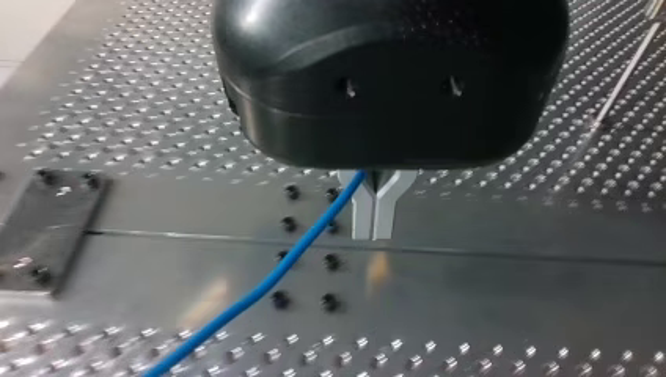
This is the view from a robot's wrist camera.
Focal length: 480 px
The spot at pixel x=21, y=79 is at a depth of 41.4 cm.
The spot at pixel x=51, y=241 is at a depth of 29.7 cm.
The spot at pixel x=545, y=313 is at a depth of 30.0 cm.
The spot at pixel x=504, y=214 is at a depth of 35.6 cm.
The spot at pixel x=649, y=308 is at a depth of 30.9 cm.
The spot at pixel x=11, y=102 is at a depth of 39.2 cm.
